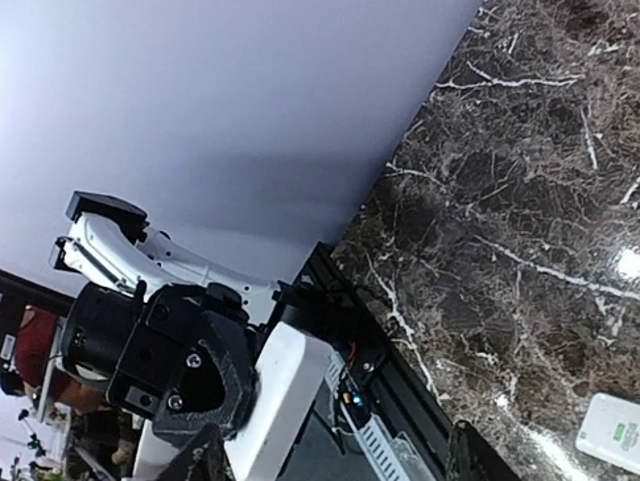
### So how far away from us is the point at (347, 397) in this picture (millimetres)? Use a full sentence.
In this image, the depth of the point at (347, 397) is roughly 628 mm.

### Depth order question: does the point at (638, 134) come after the point at (45, 73) going away from the camera? (Y/N)
N

### Who is nearer to the camera, the point at (102, 28) or the point at (12, 270)? Use a full sentence.
Weighing the point at (102, 28) against the point at (12, 270) for camera distance, the nearer is the point at (102, 28).

### please estimate depth for the point at (75, 200)
In millimetres, please. Use a full sentence.
Relative to the camera, the point at (75, 200) sits at a depth of 452 mm.

### Looking at this photo, what's the depth of the point at (494, 254) (millimetres)? Use a full sentence.
The z-distance from the camera to the point at (494, 254) is 506 mm.

